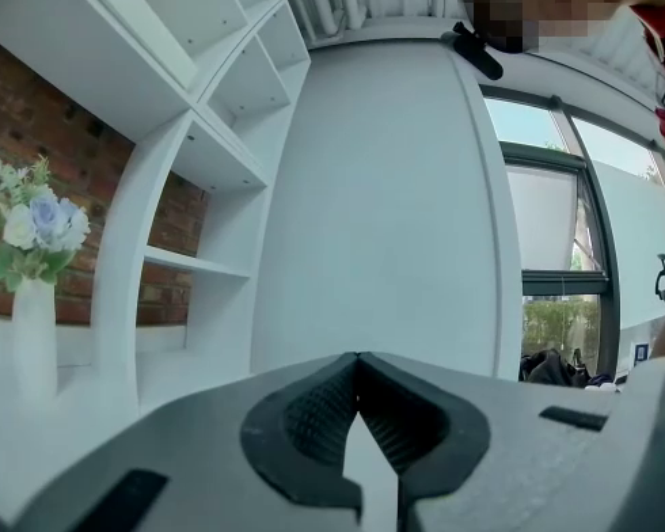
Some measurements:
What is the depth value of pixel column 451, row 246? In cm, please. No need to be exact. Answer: The camera is 70 centimetres from pixel column 451, row 246.
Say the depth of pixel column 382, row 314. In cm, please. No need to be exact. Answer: That's 73 centimetres.
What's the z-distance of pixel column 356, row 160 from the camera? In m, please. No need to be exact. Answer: 0.86 metres.
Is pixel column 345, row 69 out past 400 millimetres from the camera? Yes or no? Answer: yes
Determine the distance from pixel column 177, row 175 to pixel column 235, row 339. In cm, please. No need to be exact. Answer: About 54 centimetres.
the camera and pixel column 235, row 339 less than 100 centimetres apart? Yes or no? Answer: yes
